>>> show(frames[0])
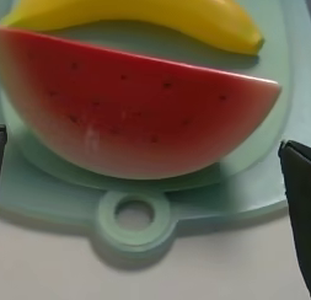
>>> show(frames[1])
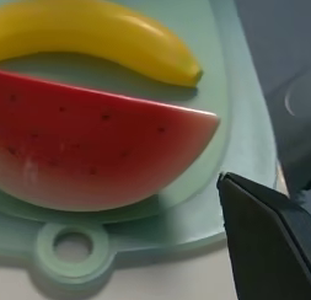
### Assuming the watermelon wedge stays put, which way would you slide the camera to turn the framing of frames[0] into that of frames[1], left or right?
right

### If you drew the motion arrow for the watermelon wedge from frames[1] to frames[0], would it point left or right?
right

